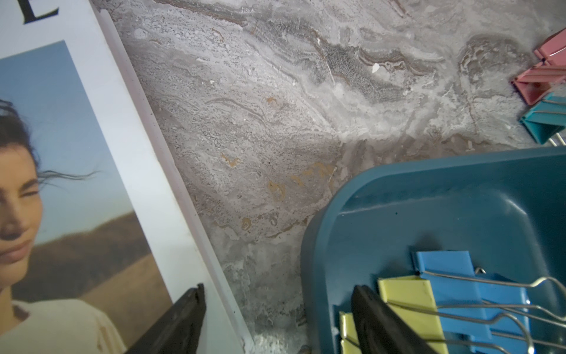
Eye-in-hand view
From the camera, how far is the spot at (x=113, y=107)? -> 10.6 cm
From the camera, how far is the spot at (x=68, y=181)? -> 9.5 cm
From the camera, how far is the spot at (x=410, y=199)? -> 16.6 cm
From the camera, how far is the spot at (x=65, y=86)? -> 10.3 cm
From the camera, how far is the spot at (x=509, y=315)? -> 11.0 cm
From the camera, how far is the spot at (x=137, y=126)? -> 10.6 cm
